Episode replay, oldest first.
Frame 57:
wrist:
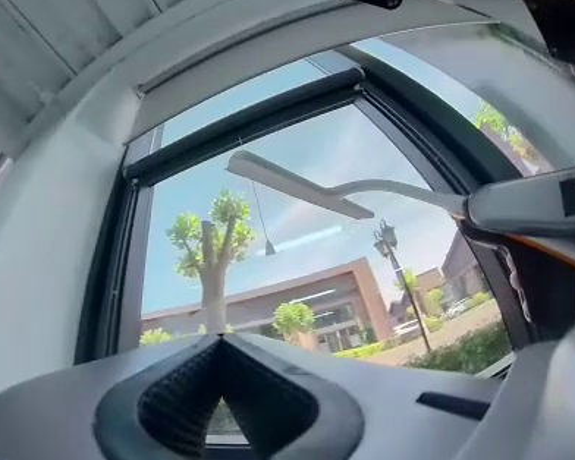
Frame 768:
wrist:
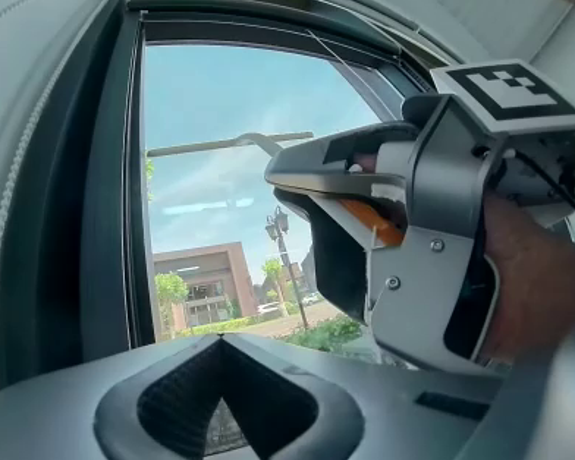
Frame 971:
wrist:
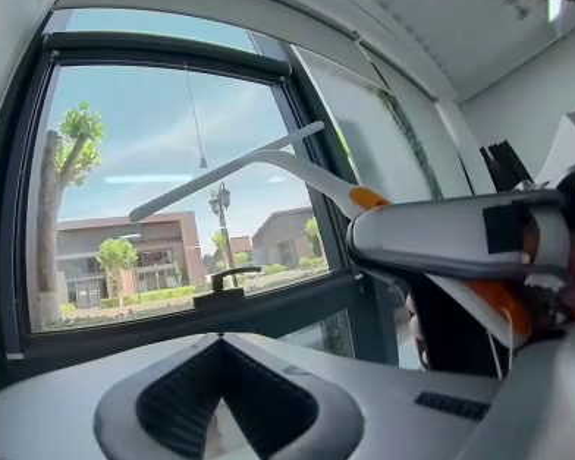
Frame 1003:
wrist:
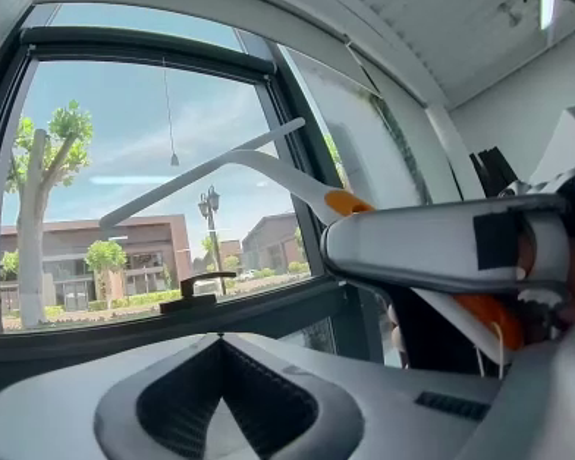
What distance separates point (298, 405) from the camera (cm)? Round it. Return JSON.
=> {"value_cm": 6}
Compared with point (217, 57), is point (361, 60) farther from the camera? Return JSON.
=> {"value": true}
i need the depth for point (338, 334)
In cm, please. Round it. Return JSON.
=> {"value_cm": 70}
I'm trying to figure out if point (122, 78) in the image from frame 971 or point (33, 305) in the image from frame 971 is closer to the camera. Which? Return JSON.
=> {"value": "point (33, 305) in the image from frame 971"}
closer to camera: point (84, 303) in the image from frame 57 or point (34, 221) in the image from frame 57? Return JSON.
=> {"value": "point (34, 221) in the image from frame 57"}
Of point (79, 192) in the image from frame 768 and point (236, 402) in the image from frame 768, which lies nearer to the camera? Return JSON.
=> {"value": "point (236, 402) in the image from frame 768"}
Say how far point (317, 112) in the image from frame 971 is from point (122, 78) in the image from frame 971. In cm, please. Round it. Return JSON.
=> {"value_cm": 67}
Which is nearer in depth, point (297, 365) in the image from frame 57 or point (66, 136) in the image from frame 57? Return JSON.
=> {"value": "point (297, 365) in the image from frame 57"}
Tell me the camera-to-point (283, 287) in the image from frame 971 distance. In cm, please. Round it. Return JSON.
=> {"value_cm": 55}
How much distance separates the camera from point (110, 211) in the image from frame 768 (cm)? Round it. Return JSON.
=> {"value_cm": 12}
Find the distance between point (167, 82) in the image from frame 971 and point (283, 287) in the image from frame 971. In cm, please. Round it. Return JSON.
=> {"value_cm": 75}
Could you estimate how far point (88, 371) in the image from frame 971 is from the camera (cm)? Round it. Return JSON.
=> {"value_cm": 5}
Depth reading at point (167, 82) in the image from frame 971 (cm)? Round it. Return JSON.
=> {"value_cm": 58}
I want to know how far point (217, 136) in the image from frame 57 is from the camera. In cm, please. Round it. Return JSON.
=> {"value_cm": 62}
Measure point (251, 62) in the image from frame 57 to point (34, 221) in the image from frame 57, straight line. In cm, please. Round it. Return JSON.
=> {"value_cm": 92}
